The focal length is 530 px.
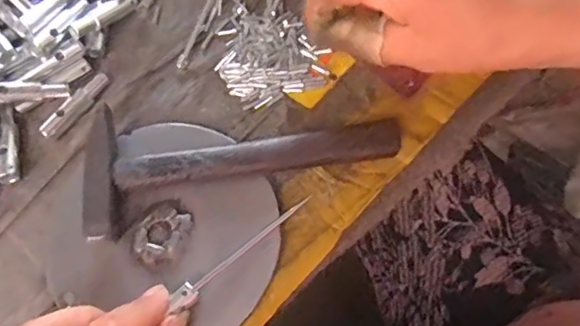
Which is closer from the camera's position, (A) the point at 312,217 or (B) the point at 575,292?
(A) the point at 312,217

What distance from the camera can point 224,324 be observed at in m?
0.280

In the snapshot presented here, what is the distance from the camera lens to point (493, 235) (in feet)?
1.445

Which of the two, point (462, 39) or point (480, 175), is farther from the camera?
point (480, 175)

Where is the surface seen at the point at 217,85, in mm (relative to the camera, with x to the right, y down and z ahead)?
(-45, -48, 331)

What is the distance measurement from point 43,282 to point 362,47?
217 mm

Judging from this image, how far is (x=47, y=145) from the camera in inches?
12.64

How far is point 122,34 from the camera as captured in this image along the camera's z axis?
34.7 centimetres

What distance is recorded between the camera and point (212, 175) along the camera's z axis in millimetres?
294

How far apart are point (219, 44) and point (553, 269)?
31.8 centimetres

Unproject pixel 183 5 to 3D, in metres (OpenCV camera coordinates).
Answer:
(-0.072, -0.106, 0.358)

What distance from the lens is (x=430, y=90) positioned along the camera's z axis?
1.057 ft

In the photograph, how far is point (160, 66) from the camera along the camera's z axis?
33.6cm

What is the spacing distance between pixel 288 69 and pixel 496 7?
12.4 centimetres

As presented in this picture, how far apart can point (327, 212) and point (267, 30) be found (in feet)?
0.408

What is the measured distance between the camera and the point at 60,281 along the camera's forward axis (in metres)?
0.286

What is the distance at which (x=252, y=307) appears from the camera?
286mm

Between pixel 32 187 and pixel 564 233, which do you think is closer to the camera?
pixel 32 187

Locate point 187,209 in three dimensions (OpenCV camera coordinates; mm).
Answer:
(-57, 26, 297)

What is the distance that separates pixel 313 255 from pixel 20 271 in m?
0.162

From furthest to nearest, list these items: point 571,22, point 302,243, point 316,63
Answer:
point 316,63 > point 302,243 > point 571,22

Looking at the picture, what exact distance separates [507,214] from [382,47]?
0.229 metres

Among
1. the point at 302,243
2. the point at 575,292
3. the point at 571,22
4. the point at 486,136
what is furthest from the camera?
the point at 486,136
